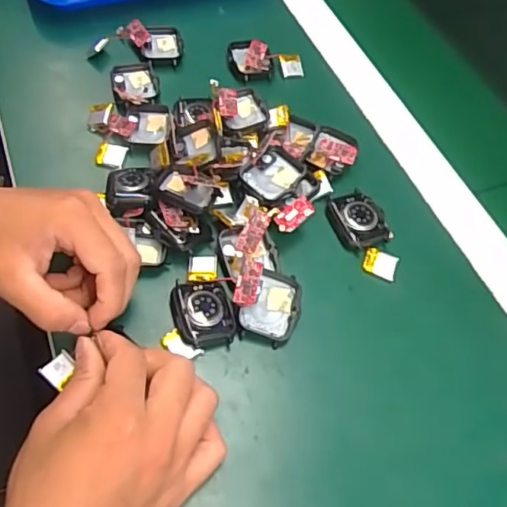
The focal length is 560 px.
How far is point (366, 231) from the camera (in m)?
0.41
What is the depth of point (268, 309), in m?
0.36
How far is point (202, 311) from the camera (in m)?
0.36
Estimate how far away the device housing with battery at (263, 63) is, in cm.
51.3
